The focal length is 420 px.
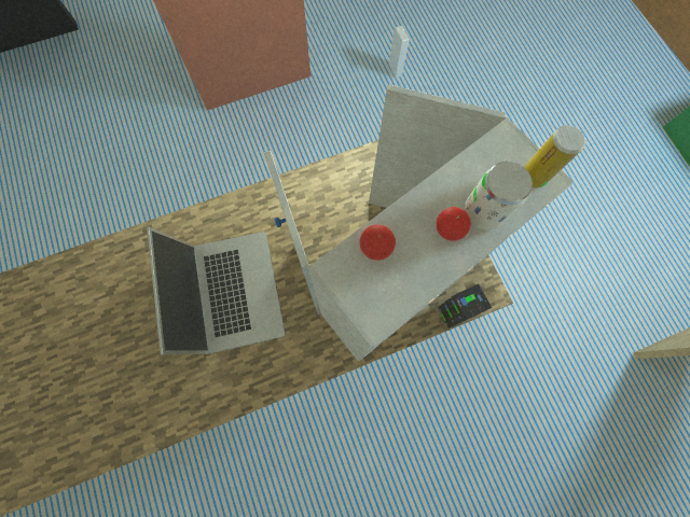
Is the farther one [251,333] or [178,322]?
[251,333]

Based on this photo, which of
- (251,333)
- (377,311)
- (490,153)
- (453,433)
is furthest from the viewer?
(453,433)

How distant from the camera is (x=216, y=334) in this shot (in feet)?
4.221

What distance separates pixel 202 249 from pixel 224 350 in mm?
334

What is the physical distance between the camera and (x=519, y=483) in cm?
200.7

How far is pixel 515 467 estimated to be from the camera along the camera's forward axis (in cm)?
202.5

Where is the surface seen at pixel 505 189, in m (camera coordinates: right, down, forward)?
(0.253, -0.110, 0.667)

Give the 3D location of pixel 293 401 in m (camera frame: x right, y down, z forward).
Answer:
(-0.255, 0.711, 2.098)

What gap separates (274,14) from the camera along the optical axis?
6.907 ft

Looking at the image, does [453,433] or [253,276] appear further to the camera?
[453,433]

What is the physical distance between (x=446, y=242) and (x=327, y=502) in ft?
5.579

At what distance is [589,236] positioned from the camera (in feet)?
7.728

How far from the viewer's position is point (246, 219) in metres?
1.405

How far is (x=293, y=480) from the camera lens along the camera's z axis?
200.0cm

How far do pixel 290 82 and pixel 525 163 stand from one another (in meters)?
2.109

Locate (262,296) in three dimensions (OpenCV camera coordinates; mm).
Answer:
(-258, 120, 1321)

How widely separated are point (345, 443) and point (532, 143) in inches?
66.75

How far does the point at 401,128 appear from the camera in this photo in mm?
977

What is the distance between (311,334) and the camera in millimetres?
1302

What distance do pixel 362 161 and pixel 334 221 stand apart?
24.5 centimetres

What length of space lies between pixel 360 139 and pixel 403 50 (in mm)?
551

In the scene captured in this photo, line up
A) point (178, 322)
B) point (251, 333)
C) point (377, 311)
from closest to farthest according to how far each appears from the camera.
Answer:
point (377, 311), point (178, 322), point (251, 333)
